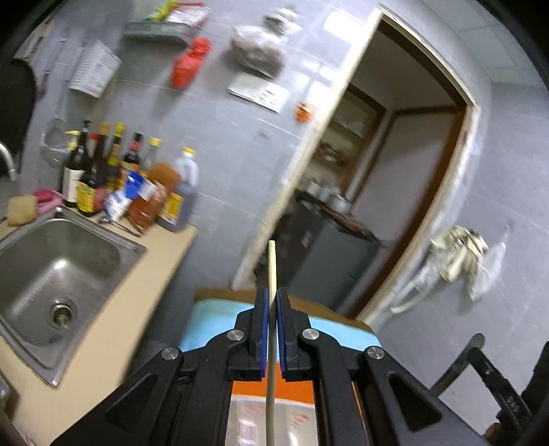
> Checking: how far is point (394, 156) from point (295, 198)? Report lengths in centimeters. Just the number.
98.8
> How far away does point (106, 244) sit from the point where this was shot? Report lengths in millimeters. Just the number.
413
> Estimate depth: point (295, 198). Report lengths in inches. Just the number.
76.4
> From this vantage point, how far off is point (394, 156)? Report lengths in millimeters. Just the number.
1424
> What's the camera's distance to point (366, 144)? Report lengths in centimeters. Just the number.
173.5
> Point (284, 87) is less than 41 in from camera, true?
yes
